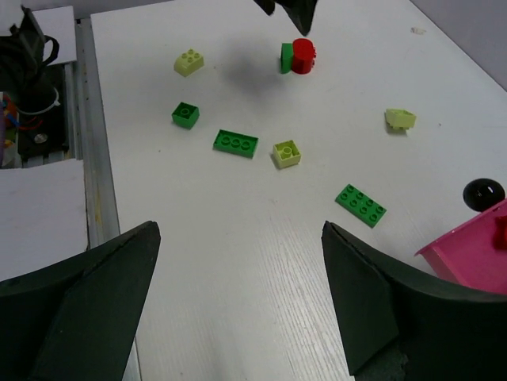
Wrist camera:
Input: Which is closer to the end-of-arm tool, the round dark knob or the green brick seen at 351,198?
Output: the round dark knob
